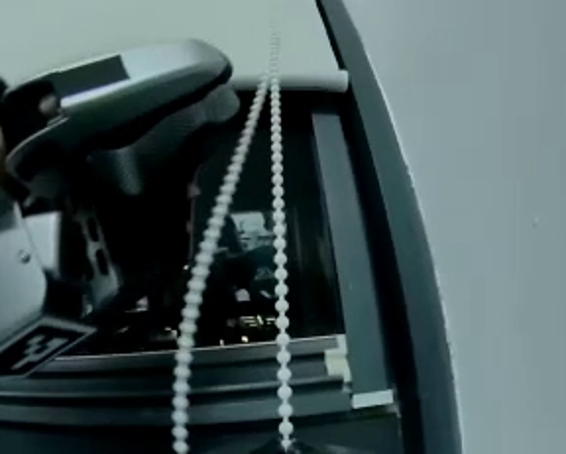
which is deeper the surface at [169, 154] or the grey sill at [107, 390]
grey sill at [107, 390]
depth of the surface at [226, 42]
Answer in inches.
13.4
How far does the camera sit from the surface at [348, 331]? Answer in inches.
8.3
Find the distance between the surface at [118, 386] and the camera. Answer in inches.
7.7
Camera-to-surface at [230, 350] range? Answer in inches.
8.3
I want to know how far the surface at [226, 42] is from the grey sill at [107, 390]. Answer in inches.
15.1
